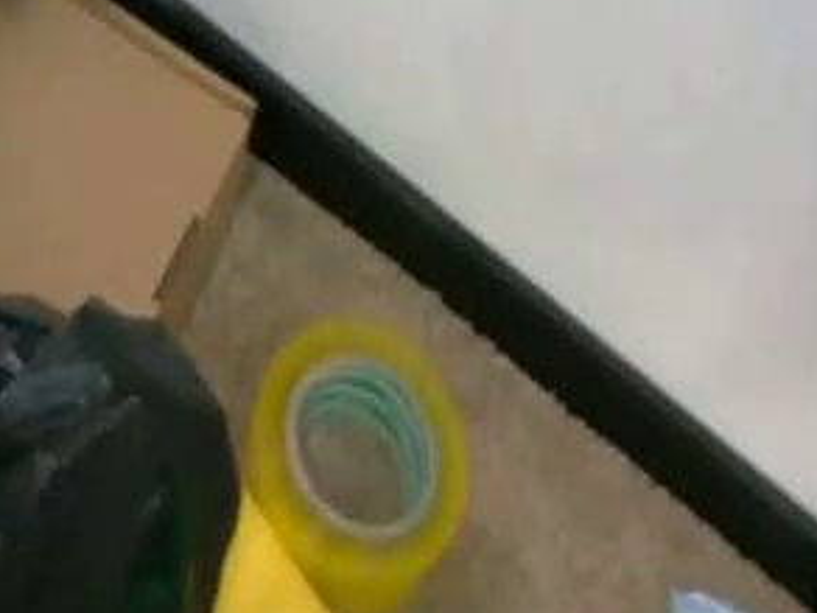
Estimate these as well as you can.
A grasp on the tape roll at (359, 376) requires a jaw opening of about 11.8 cm.
